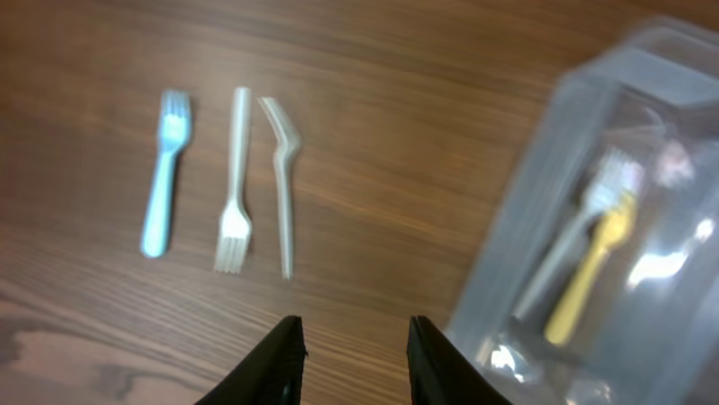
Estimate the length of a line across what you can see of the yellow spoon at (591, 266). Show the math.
Actual size ≈ 15.8 cm
Endpoints: (548, 341), (633, 195)
Size in the image = √((633 − 548)² + (341 − 195)²) = 169 px
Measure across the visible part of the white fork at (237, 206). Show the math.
Actual size ≈ 16.7 cm
Endpoints: (230, 271), (250, 96)
Size in the image = √((250 − 230)² + (271 − 96)²) = 176 px
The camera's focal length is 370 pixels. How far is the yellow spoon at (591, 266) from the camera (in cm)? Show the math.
Depth = focal length × actual size ÷ size in the image = 370 × 15.8 ÷ 169 = 34.6 cm
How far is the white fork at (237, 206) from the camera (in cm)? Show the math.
Depth = focal length × actual size ÷ size in the image = 370 × 16.7 ÷ 176 = 35.1 cm
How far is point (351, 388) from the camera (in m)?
0.372
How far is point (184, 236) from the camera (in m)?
0.350
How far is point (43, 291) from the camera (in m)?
0.364
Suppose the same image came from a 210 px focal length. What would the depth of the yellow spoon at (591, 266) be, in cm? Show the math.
Depth = focal length × actual size ÷ size in the image = 210 × 15.8 ÷ 169 = 19.6 cm
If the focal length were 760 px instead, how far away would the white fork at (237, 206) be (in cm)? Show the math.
Depth = focal length × actual size ÷ size in the image = 760 × 16.7 ÷ 176 = 72.1 cm
